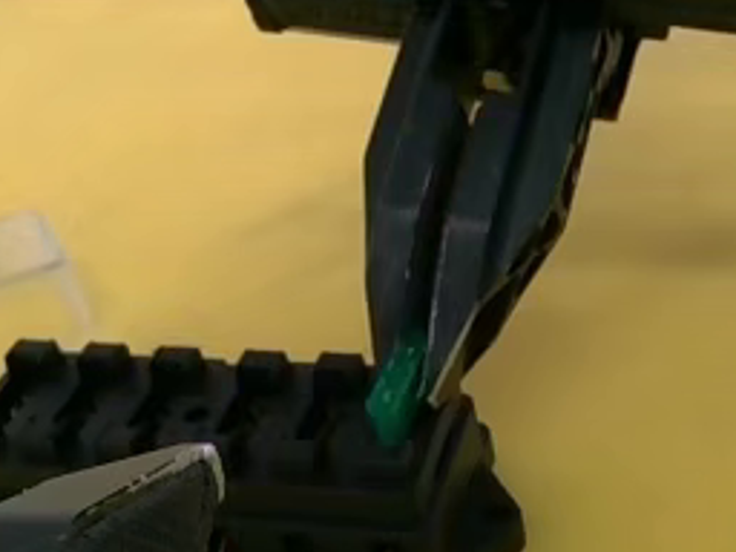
in the picture how much farther away the spot at <64, 355> is than the spot at <271, 498>
Measure in centimetres.
3.8 centimeters.
Work out whether the spot at <30, 478> or the spot at <139, 541> is the more distant one.
The spot at <30, 478>.
camera to the spot at <148, 521> longer than camera to the spot at <447, 24>? True or false?
False.
Estimate the camera's range to the spot at <119, 447>. Measure in centimetres.
17.7 centimeters.
Between the spot at <447, 24> and the spot at <271, 498>, how far is it in centimetres?
8.7 centimeters.
Report the point-to-point distance between the spot at <64, 355> and the spot at <30, 478>. Measure in centimetres.
3.2 centimeters.
